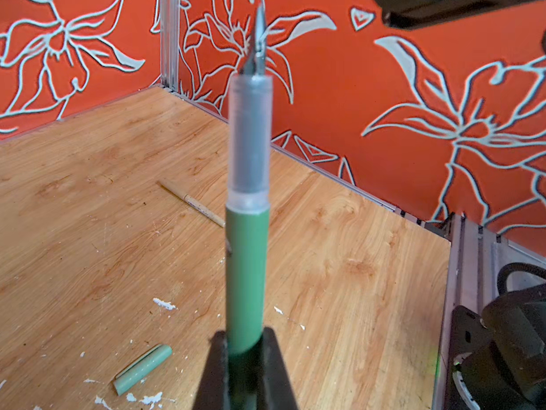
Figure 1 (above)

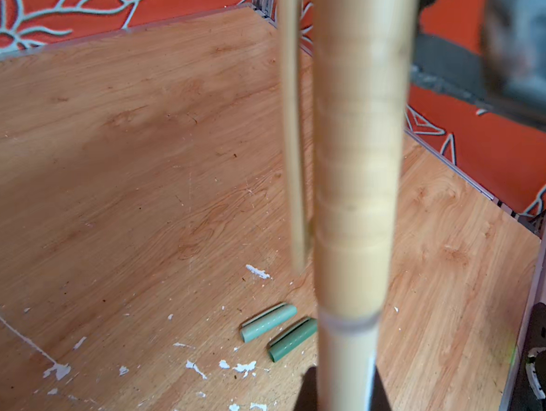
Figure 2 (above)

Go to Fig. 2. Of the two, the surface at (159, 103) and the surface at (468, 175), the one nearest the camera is the surface at (159, 103).
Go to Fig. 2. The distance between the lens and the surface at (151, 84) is 494 mm.
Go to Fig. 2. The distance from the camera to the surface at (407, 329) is 342 mm.
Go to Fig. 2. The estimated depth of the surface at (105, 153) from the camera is 415 mm.
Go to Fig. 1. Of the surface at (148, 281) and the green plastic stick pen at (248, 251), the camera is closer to the green plastic stick pen at (248, 251).
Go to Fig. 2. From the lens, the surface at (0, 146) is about 399 mm away.
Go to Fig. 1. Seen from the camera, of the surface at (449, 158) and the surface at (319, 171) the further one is the surface at (319, 171).
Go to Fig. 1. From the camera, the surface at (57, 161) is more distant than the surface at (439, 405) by 96 mm.
